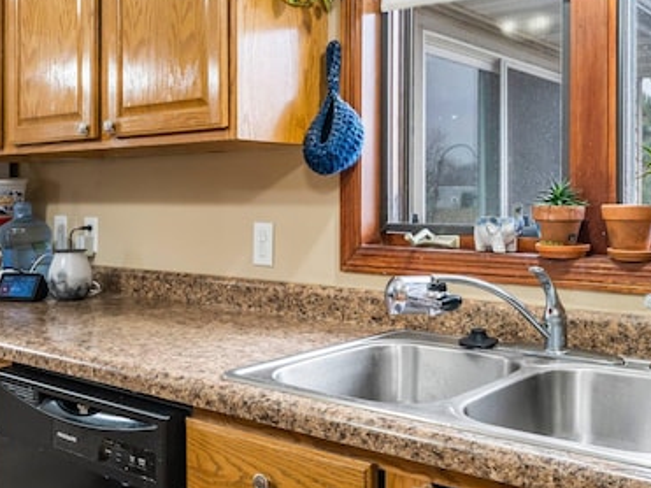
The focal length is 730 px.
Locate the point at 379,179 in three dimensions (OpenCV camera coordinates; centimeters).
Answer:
(14, -17, 190)

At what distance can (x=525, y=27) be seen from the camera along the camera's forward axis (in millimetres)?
1693

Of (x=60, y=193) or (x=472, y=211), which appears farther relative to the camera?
(x=60, y=193)

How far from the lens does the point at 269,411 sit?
1160 millimetres

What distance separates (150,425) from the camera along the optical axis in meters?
1.32

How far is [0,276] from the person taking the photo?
2407mm

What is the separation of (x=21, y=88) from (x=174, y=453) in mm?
1433

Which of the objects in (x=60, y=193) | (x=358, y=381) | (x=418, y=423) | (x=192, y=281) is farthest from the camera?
(x=60, y=193)

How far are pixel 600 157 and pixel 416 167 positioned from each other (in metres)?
0.53

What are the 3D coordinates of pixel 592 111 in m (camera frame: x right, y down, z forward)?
(0.59, -0.29, 1.54)

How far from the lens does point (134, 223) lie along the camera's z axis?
249 cm

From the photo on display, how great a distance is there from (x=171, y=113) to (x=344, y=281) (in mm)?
600

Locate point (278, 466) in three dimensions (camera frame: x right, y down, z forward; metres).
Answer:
(-0.07, 0.34, 1.16)

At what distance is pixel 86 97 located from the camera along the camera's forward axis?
2.06 metres

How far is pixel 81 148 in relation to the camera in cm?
213

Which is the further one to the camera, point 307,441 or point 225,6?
point 225,6

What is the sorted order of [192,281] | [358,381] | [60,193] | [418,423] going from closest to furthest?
[418,423] → [358,381] → [192,281] → [60,193]

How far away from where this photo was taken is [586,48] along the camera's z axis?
1.54 metres

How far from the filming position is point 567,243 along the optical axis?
1508mm

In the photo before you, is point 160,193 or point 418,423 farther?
point 160,193

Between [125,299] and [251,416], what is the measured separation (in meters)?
1.30

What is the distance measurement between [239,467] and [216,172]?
1164 mm

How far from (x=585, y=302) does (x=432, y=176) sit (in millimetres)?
569
